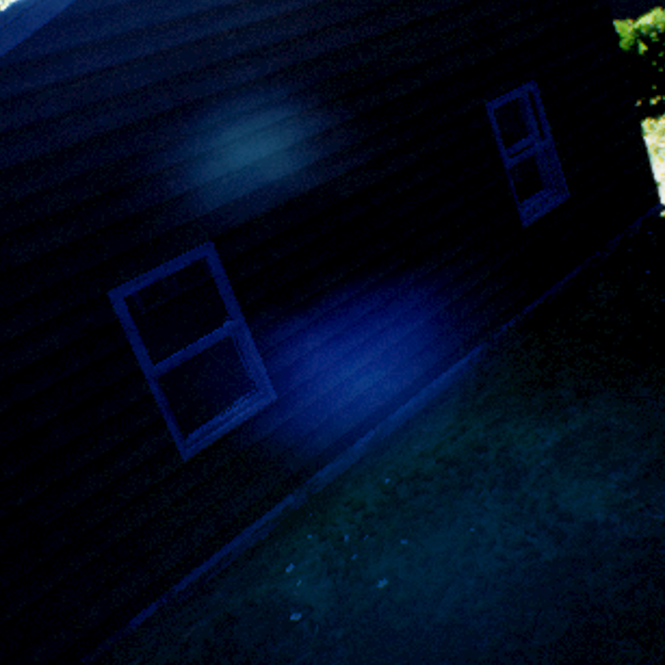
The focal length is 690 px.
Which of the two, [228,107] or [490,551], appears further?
[228,107]

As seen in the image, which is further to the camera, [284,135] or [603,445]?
[284,135]

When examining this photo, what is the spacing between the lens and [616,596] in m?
4.04

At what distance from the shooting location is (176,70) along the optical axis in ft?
18.6

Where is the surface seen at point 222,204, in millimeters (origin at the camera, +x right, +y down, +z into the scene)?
(-996, -1151, 6030)

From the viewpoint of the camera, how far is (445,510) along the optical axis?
17.2 ft

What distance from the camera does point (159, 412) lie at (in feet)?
19.1

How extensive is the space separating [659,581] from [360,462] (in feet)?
11.2

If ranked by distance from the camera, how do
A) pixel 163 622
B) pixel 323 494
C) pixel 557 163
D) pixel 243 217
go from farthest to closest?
pixel 557 163
pixel 323 494
pixel 243 217
pixel 163 622

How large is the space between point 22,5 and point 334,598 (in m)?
4.48

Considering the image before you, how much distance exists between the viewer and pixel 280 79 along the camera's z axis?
6.29 m

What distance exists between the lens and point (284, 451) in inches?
261

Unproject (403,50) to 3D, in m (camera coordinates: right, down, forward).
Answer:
(0.76, -3.05, 7.20)

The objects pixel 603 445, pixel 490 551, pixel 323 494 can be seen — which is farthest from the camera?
pixel 323 494

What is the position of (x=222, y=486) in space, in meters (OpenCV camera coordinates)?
(-0.99, 1.32, 6.26)

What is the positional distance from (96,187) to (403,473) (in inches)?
141

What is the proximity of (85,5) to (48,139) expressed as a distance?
1143mm

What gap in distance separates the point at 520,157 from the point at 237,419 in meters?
4.82

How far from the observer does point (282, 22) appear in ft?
20.5

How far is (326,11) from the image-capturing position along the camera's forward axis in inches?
258

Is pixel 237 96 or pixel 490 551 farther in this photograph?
pixel 237 96

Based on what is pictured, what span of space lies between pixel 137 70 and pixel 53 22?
29.0 inches

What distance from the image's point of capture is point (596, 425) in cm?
545
